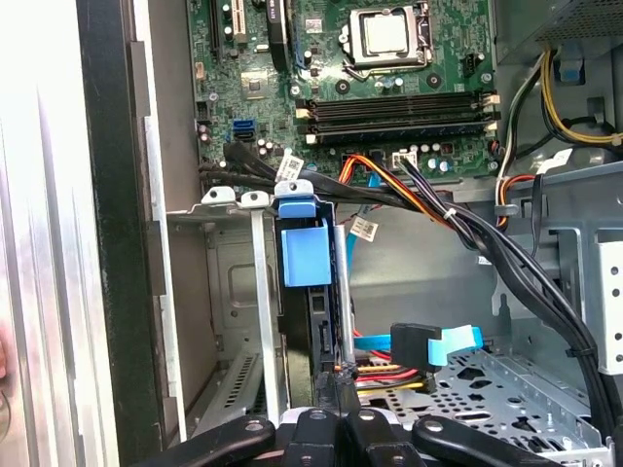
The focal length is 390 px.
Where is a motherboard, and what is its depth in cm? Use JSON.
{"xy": [321, 82], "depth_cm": 31.1}
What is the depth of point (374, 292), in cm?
33.3
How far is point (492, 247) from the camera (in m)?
0.242
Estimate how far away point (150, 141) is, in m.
0.162
